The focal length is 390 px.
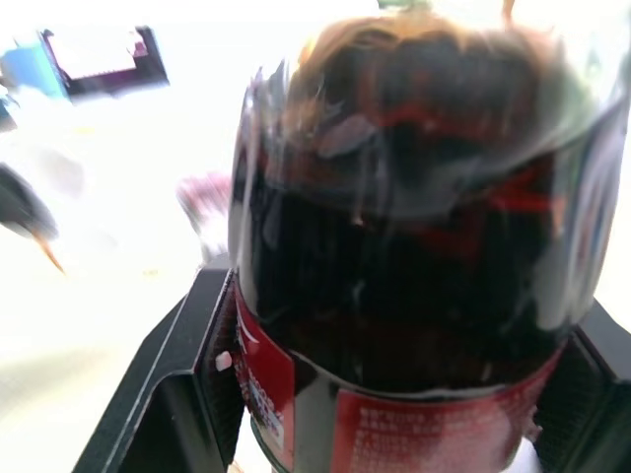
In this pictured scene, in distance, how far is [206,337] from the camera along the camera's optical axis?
2.47 inches

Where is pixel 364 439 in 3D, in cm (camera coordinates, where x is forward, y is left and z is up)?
(5.7, -0.8, -3.0)

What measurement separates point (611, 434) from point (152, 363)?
0.070m

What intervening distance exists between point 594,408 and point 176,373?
0.209 feet

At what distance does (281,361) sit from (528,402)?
0.133ft

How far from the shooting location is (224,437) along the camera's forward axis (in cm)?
6.6

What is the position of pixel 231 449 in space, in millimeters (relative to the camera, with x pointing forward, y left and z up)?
(69, 14, -38)

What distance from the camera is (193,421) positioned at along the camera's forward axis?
0.061 meters

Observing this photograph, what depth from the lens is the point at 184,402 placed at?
0.195 feet

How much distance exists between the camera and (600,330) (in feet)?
0.206

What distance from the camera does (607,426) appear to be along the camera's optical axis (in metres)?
0.058

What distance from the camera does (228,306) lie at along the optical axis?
6.9 cm

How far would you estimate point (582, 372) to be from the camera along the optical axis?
0.061m

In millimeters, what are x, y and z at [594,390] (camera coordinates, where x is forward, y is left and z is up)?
(60, -44, -24)

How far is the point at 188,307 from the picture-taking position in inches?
2.65
